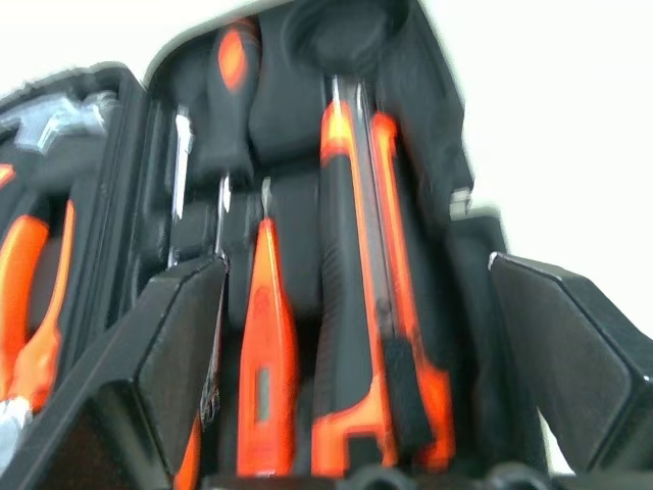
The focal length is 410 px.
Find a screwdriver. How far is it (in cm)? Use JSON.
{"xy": [268, 356], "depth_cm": 12.5}
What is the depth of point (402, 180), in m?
0.138
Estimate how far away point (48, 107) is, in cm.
22.1
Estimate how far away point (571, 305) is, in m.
0.070
